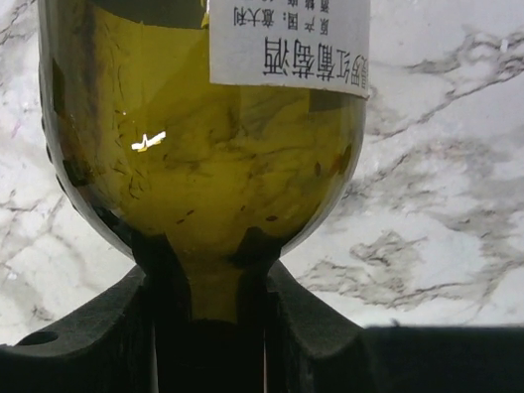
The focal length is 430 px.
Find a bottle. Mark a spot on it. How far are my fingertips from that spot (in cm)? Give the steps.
Where the fingertips would meet: at (216, 256), depth: about 14.9 cm
Bottle: at (203, 54), depth: about 8.3 cm
Ahead = object depth - fingertip depth = 8.3 - 14.9 = -6.6 cm
Right of the fingertips: about 0.0 cm
Down from the fingertips: about -4.7 cm
Distance = sqrt(ahead^2 + right^2 + down^2) = sqrt((-6.6)^2 + 0.0^2 + (-4.7)^2) = 8.1 cm
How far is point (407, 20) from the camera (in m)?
0.178
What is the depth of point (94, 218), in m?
0.101
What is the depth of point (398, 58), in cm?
18.3
